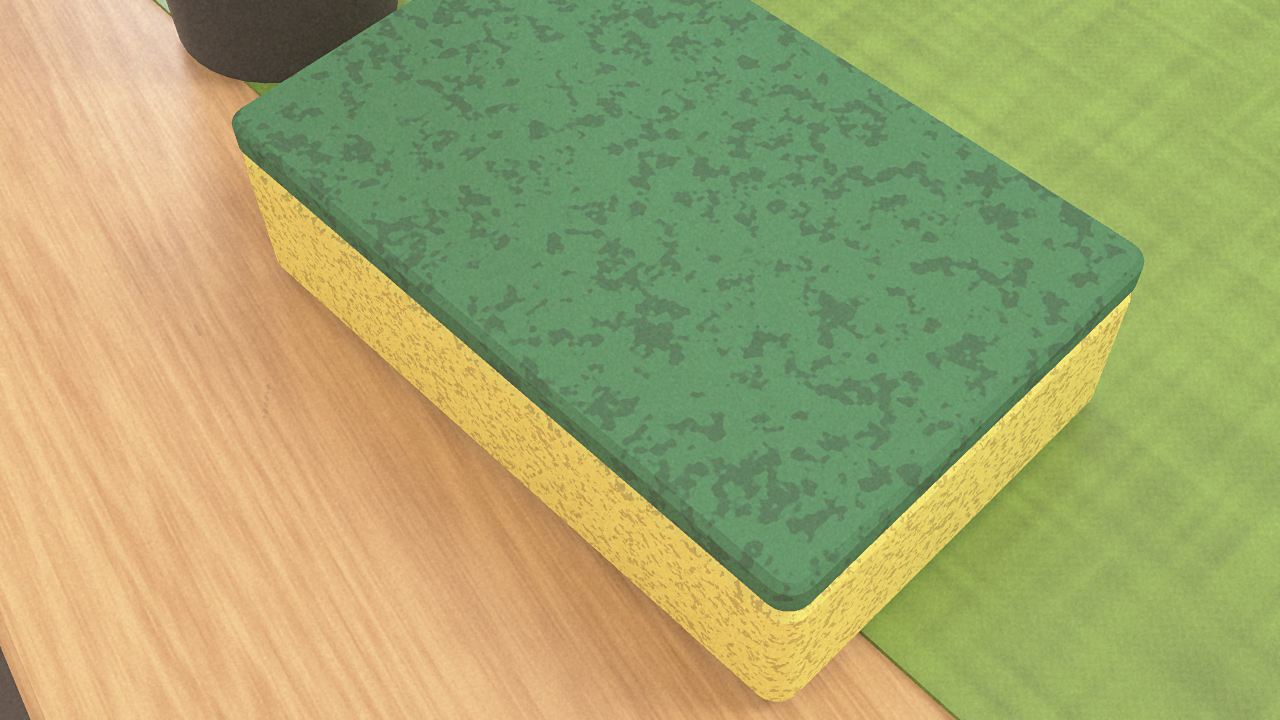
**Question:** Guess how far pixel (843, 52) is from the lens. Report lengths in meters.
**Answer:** Looks like 0.262 m.

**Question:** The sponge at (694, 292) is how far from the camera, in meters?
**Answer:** Somewhere near 0.191 m.

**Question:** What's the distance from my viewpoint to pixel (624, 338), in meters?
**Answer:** About 0.187 m.

